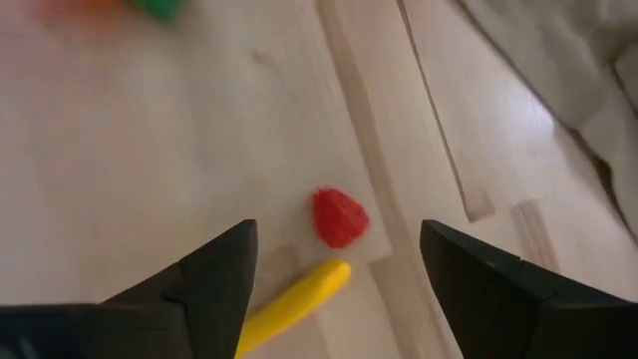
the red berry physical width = 3 centimeters
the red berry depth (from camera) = 14 centimeters
